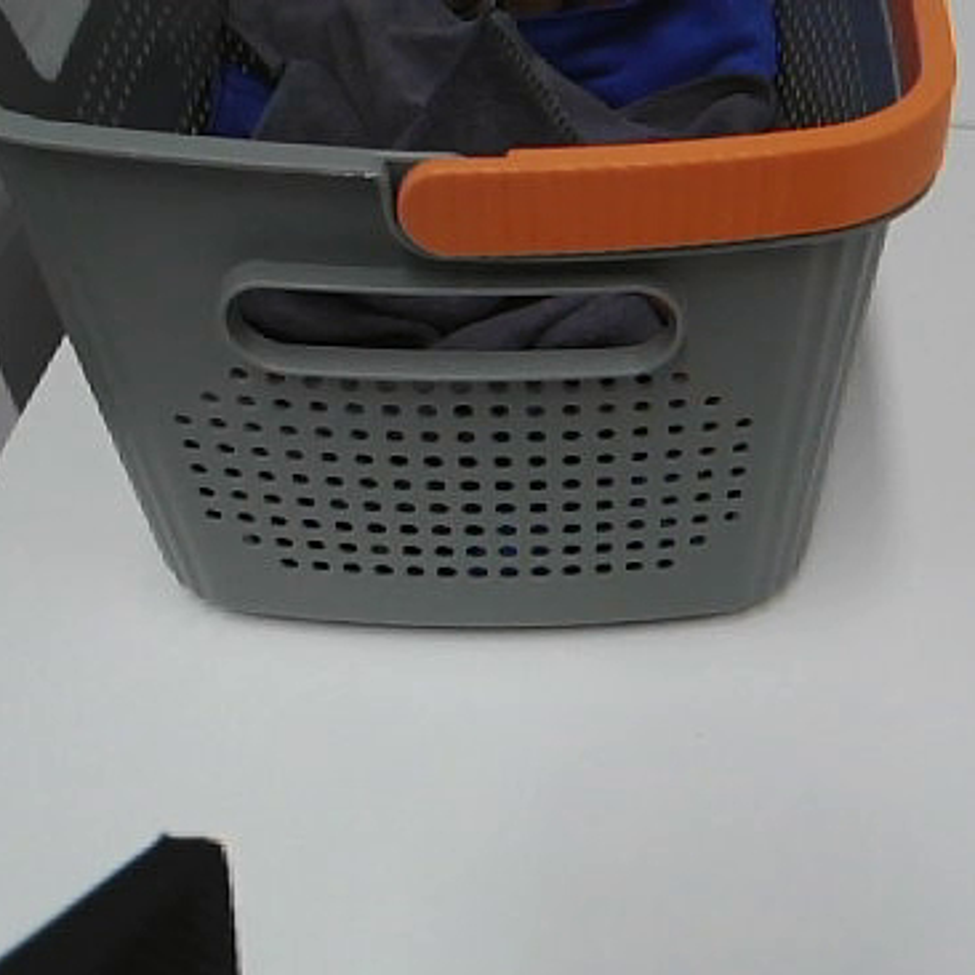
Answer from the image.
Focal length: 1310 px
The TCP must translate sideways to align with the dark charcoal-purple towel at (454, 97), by 2.2 in to the left.
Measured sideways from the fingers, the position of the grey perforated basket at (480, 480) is 1.5 in to the left.
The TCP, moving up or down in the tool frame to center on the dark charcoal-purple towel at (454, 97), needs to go 2.6 in up.
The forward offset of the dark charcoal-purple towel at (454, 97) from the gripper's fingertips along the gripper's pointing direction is 16.3 in.
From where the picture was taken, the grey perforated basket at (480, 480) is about 15.6 in away.
